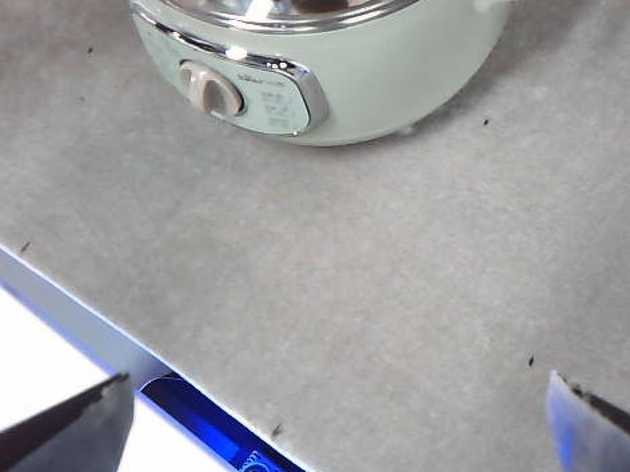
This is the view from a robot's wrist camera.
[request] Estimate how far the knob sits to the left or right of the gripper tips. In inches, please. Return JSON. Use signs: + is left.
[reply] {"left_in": 3.1}
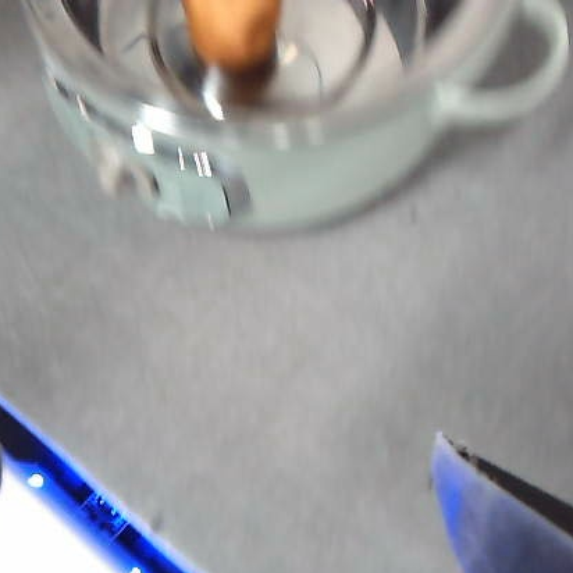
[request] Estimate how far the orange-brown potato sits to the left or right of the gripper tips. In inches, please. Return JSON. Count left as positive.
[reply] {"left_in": -0.1}
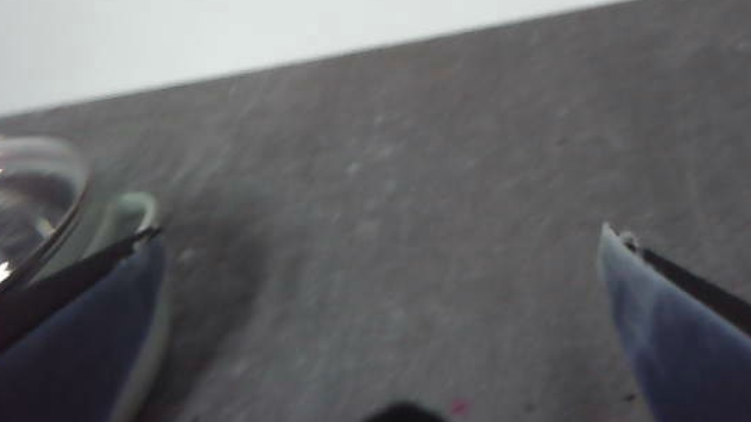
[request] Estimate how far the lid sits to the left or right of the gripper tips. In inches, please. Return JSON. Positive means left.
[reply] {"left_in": 10.0}
